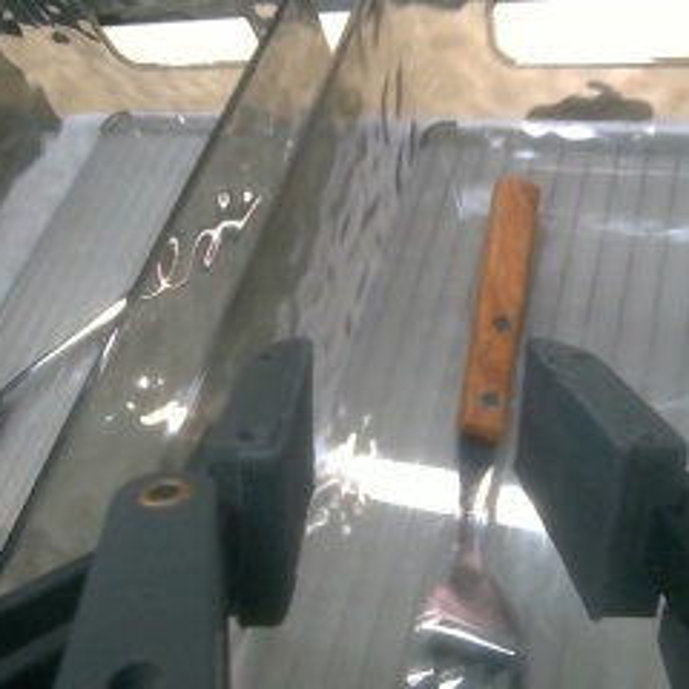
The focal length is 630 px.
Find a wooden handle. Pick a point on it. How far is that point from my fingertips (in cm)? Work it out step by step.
Where the fingertips would meet: at (410, 381), depth: about 11.2 cm
Wooden handle: at (515, 193), depth: about 23.2 cm
Forward = object depth - fingertip depth = 23.2 - 11.2 = 12.0 cm
Right of the fingertips: about 4.9 cm
Down from the fingertips: about -6.3 cm
Straight-line distance = sqrt(forward^2 + right^2 + down^2) = sqrt(12.0^2 + 4.9^2 + (-6.3)^2) = 14.4 cm
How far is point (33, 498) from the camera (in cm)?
15.0
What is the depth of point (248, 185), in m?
0.204
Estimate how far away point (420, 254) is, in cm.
24.1
